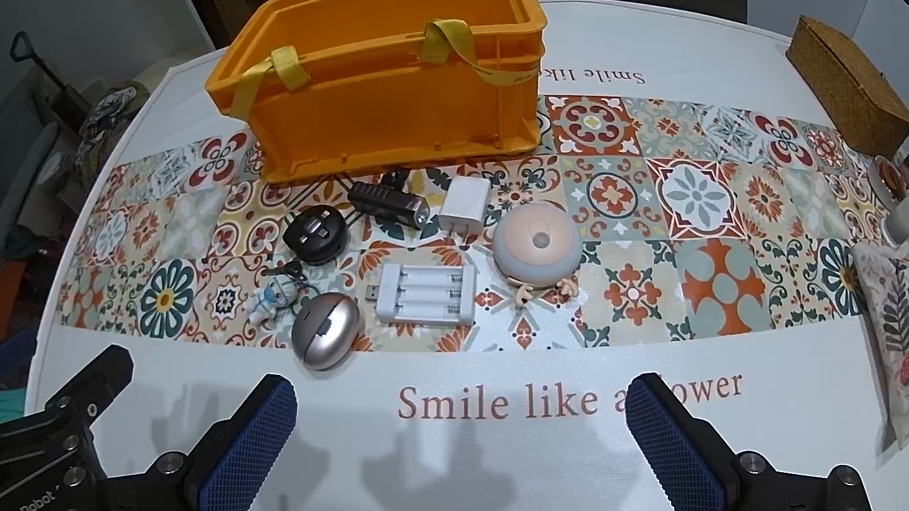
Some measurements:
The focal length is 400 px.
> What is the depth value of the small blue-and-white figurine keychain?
Roughly 30.9 cm from the viewpoint.
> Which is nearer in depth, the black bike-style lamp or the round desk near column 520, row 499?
The round desk is the nearer one.
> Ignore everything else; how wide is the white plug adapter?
Just about 3.7 cm.
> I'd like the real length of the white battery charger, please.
7.6 cm, roughly.
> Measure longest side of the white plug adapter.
Roughly 5.3 cm.
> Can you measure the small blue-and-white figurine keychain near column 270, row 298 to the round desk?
25.1 cm or so.
